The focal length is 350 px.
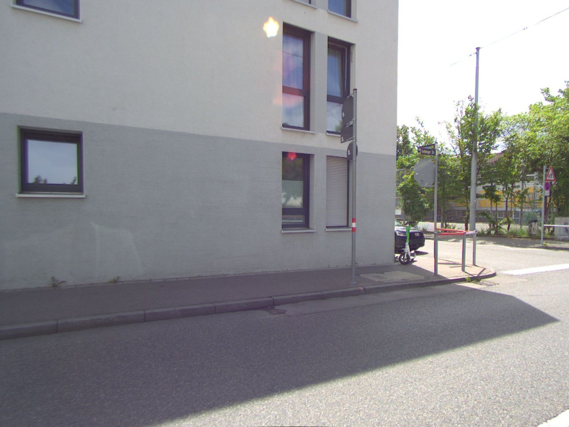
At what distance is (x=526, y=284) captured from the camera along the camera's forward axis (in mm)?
7775

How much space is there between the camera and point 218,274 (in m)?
7.43

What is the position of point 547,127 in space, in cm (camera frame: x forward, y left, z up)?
(1935, -1490, 465)

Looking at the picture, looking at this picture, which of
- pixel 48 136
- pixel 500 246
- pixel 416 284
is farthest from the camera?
pixel 500 246

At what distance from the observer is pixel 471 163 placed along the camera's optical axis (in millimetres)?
20918

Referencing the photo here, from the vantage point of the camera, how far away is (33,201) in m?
5.90

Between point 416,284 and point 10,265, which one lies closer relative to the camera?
point 10,265

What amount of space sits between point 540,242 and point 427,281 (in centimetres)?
1257

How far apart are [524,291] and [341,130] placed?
494 centimetres

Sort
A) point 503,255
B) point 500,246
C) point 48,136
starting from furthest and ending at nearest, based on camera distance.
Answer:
point 500,246 → point 503,255 → point 48,136

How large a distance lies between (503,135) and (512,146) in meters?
0.80

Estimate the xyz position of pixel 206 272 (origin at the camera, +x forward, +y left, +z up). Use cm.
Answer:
(730, 160, -118)

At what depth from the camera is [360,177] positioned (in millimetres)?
9247

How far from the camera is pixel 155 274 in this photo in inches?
269

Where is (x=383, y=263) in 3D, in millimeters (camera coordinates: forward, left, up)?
(9237, -2641, -1277)

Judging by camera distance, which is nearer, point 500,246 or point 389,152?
point 389,152

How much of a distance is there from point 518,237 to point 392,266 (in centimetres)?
1385

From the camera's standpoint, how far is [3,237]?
572cm

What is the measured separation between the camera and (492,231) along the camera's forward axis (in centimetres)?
2095

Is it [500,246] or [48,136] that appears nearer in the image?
[48,136]

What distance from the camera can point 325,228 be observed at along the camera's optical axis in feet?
28.5

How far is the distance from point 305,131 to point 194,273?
13.2ft

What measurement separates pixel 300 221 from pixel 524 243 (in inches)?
555
